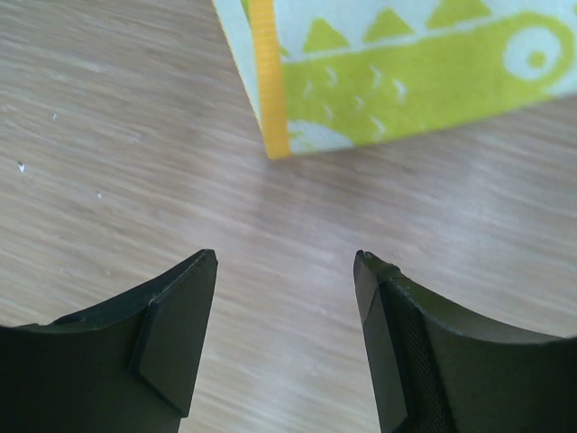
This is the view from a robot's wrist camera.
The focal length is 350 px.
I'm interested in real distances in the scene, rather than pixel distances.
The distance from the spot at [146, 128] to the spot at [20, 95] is 96 mm.
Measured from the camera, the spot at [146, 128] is 225 mm away.
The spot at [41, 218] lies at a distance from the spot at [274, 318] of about 193 mm.
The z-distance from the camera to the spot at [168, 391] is 93 mm.
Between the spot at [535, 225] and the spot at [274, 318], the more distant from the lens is the spot at [274, 318].
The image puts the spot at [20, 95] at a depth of 238 mm.
